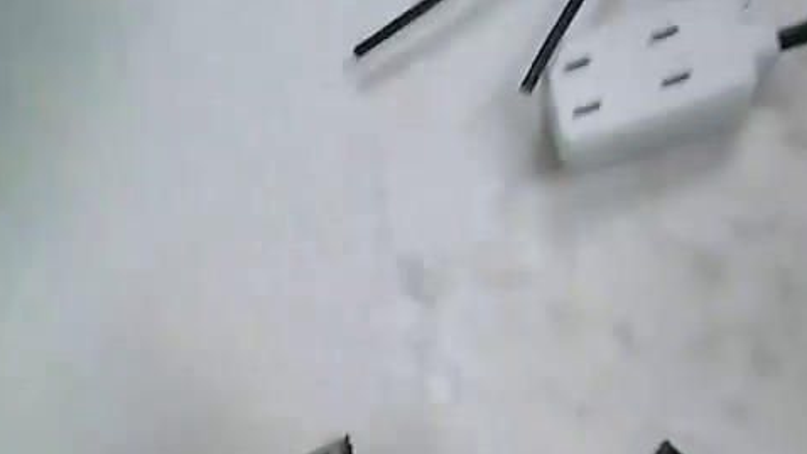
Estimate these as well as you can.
Prompt: The white plug at pixel <660, 76> — how wide is it in reality in centimeters? Return JSON.
Response: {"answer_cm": 3.3}

Prompt: What is the real-world size of the white plug at pixel <660, 76> at its longest in centimeters? Return JSON.
Response: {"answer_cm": 5.8}

Prompt: Estimate the distance from the camera to the white plug at pixel <660, 76>. (Unit: centimeters) Return JSON.
Response: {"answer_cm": 19.2}

